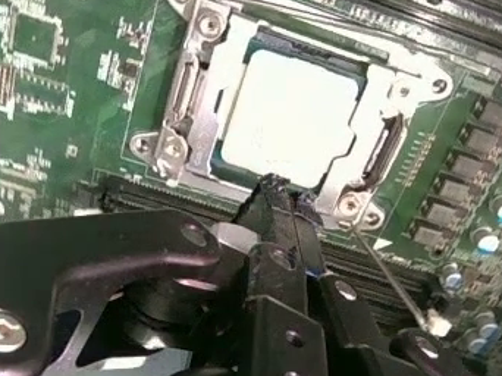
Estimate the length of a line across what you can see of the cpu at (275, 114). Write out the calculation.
Actual span ≈ 4.4 cm
Opposite edges: (234, 101), (351, 140)
Span in pixels = sqrt((351 - 234)^2 + (140 - 101)^2) = 123 px
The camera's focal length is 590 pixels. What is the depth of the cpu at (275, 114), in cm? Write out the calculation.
Distance from the camera = focal length * actual span / span in pixels = 590 * 4.4 / 123 = 21.1 cm
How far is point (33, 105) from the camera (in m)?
0.214
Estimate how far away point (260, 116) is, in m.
0.203
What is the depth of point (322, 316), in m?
0.115
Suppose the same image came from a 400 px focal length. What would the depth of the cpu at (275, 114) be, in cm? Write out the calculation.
Distance from the camera = focal length * actual span / span in pixels = 400 * 4.4 / 123 = 14.3 cm
